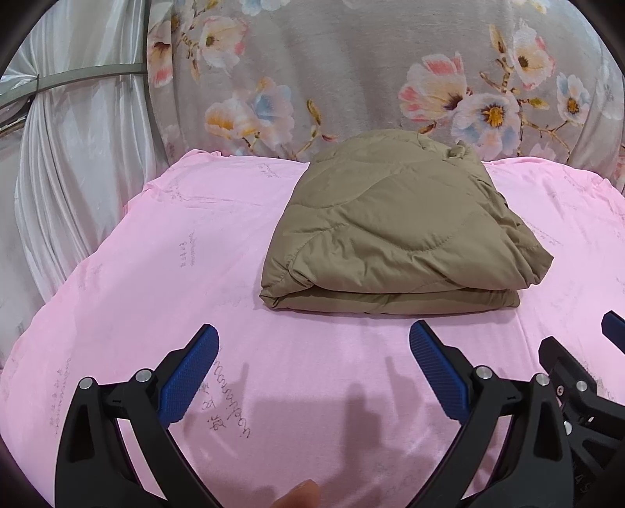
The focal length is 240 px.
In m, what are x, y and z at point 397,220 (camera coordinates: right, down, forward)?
(0.065, -0.025, 0.175)

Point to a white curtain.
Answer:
(74, 156)

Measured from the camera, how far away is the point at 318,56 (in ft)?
1.354

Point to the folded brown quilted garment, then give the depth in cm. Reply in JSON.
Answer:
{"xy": [395, 231], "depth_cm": 16.9}

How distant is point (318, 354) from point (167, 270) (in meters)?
0.251

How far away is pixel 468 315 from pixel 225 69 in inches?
27.91

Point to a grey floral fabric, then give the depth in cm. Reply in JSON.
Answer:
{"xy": [352, 67], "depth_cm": 41.9}

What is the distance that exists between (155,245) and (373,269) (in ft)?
1.205

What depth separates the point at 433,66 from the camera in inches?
14.43

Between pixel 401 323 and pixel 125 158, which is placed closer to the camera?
pixel 401 323

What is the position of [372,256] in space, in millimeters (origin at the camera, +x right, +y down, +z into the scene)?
(44, 2, 171)

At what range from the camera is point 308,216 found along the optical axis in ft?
0.712

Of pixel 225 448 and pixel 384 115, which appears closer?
pixel 225 448

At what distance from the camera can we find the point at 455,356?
0.074m

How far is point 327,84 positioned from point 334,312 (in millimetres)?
514

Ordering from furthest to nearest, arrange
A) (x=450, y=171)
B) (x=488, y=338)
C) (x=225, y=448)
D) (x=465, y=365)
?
(x=450, y=171), (x=488, y=338), (x=225, y=448), (x=465, y=365)

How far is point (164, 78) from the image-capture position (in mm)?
438

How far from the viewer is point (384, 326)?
0.183 metres

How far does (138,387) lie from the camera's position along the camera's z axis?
2.07 inches

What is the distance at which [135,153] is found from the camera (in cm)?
47.2
